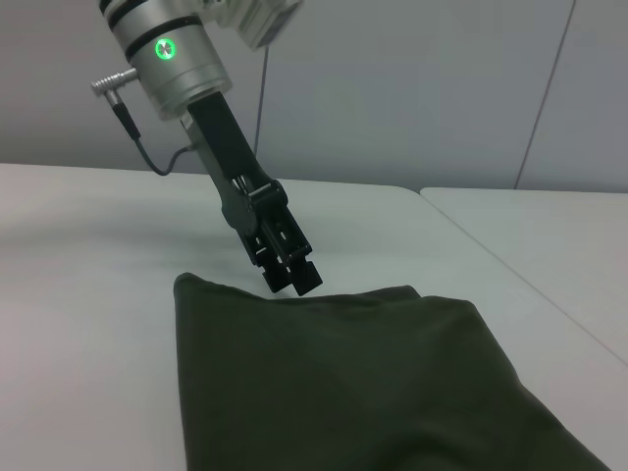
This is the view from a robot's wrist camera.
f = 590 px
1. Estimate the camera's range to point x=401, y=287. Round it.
In this image, the depth of point x=401, y=287 is roughly 52 centimetres.
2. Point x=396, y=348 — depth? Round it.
From the viewpoint of this photo, point x=396, y=348 is 43 centimetres away.
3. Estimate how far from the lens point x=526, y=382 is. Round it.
The distance between the camera and point x=526, y=382 comes out to 44 centimetres.
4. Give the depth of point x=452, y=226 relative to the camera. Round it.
The depth of point x=452, y=226 is 71 centimetres.
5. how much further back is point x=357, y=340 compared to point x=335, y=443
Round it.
The front-to-back separation from point x=335, y=443 back to point x=357, y=340 is 10 centimetres.
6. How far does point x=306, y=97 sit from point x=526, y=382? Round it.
The distance separating point x=526, y=382 and point x=306, y=97 is roughly 47 centimetres.
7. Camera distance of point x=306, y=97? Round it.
Point x=306, y=97 appears at a camera distance of 77 centimetres.
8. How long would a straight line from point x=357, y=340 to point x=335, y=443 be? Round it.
The distance from point x=357, y=340 to point x=335, y=443 is 11 centimetres.
